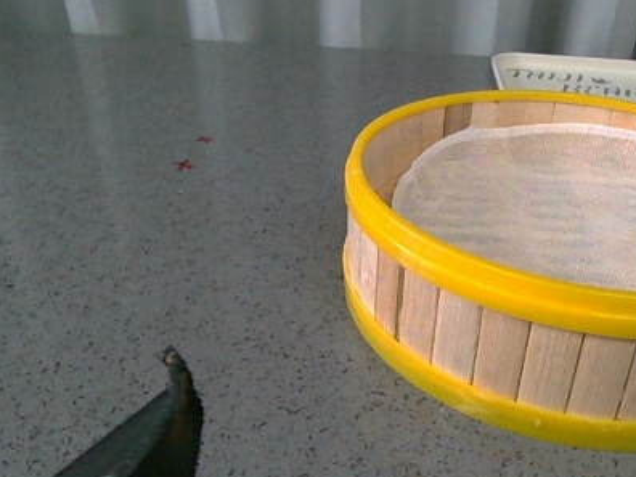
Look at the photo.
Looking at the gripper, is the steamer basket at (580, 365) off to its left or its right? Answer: right
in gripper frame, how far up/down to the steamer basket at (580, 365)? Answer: down 6.8 cm
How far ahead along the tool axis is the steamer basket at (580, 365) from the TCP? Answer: 9.3 cm
